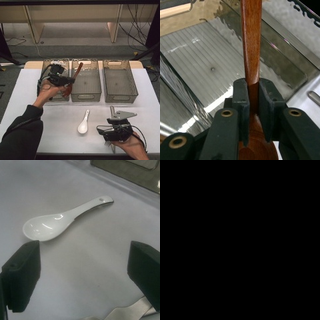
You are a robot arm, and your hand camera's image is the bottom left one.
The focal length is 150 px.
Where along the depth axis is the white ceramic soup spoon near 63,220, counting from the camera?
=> 195 mm, roughly.
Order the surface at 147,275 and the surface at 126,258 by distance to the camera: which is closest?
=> Pretty sure it's the surface at 147,275.
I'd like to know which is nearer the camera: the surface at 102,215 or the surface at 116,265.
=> The surface at 116,265 is in front.
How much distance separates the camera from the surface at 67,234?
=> Somewhere near 197 mm.
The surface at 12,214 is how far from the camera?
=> About 223 mm from the camera.
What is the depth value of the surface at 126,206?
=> Its depth is about 214 mm.
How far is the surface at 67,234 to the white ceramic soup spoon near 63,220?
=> Roughly 21 mm in a straight line.
